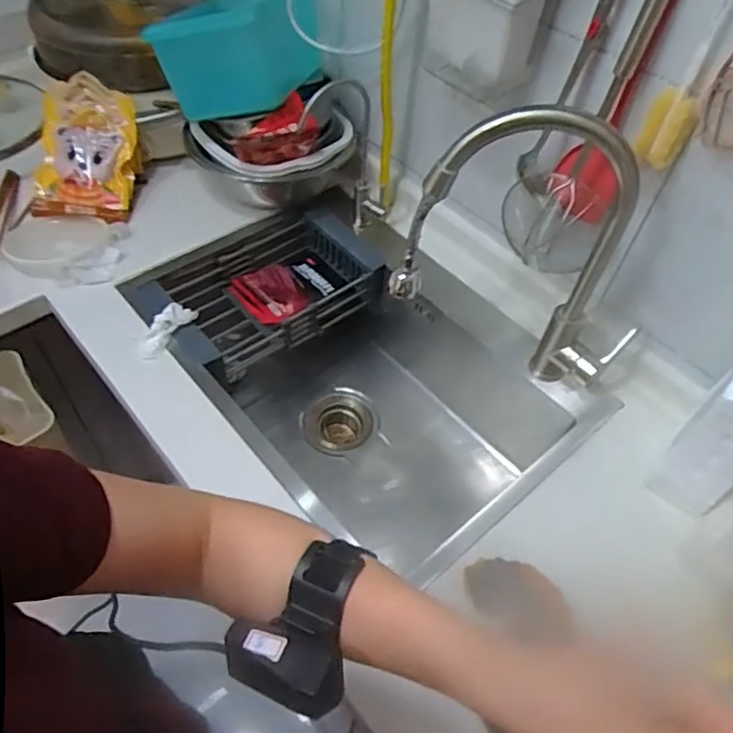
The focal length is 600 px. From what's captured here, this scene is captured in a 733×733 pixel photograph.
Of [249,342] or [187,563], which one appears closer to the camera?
[187,563]

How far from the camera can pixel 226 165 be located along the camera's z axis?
0.963 meters

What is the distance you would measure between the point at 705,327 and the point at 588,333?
0.583 feet

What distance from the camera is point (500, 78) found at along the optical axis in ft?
2.540

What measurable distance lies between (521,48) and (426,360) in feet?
1.686

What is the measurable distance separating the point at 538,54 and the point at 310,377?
63.8 cm

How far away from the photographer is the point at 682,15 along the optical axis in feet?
1.991

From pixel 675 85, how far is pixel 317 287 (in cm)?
60.4

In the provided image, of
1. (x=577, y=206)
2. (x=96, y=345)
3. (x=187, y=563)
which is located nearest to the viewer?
(x=187, y=563)

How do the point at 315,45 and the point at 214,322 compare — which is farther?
the point at 214,322

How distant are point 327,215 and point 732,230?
0.628m

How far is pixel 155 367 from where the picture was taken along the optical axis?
83.9cm

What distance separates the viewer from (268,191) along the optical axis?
1040 mm

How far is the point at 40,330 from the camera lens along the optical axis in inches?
36.43

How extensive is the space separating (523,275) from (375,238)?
10.37 inches

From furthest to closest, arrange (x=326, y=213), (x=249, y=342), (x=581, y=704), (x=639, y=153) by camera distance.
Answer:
(x=326, y=213), (x=249, y=342), (x=639, y=153), (x=581, y=704)

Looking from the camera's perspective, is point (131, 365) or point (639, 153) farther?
point (131, 365)

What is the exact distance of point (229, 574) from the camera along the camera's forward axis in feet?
1.223

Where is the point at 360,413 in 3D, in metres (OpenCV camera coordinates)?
(-0.011, 0.083, 1.041)

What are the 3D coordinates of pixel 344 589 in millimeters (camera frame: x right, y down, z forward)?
(-13, 129, 347)

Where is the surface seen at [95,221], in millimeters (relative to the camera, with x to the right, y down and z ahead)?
(-444, -238, 981)

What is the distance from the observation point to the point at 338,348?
1136 mm

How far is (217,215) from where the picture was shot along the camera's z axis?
1.039m
